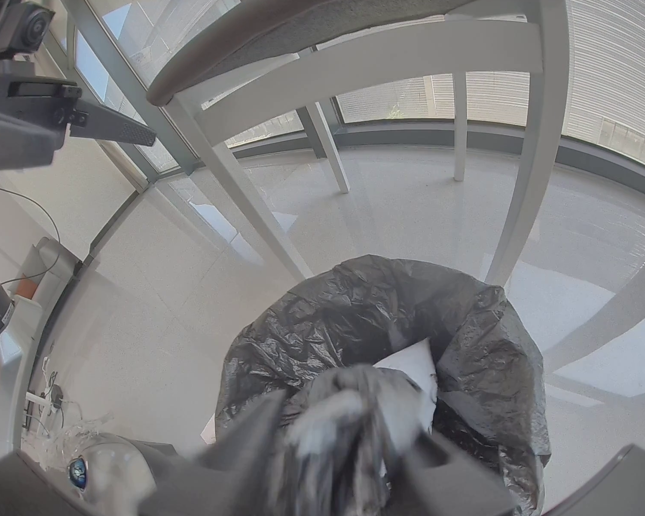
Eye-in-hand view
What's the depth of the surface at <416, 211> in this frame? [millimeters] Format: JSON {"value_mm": 521}
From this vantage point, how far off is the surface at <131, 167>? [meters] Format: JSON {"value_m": 2.328}
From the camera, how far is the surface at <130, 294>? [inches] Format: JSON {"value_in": 33.9}
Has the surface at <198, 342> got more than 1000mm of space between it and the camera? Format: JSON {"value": false}
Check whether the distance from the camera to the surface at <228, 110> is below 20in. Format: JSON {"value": true}
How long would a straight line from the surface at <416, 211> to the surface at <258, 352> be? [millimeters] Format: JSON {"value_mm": 490}
